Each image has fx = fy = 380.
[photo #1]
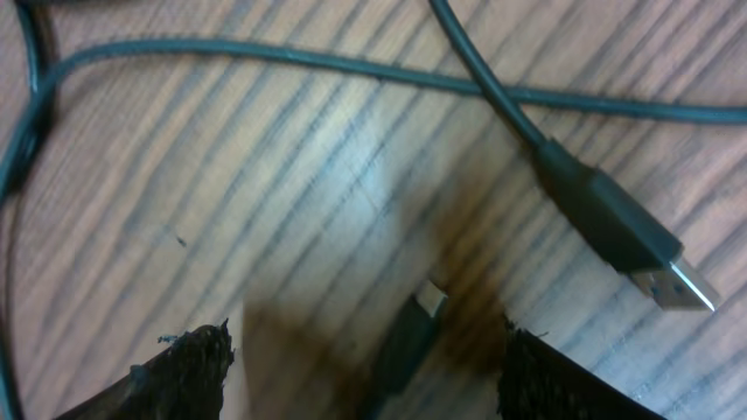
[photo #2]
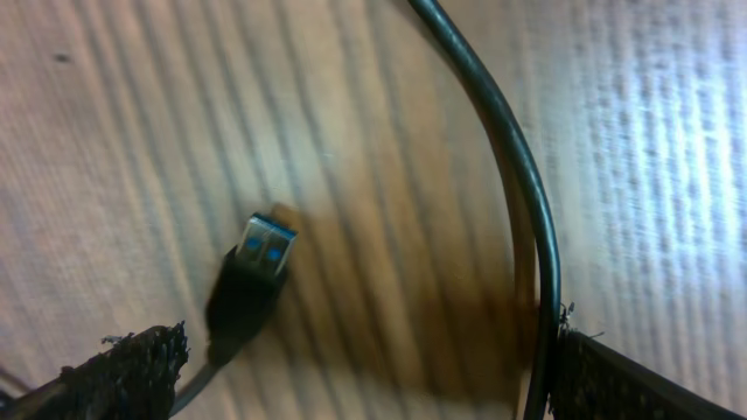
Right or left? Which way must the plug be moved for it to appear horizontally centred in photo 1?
left
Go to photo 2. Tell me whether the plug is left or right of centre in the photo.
left
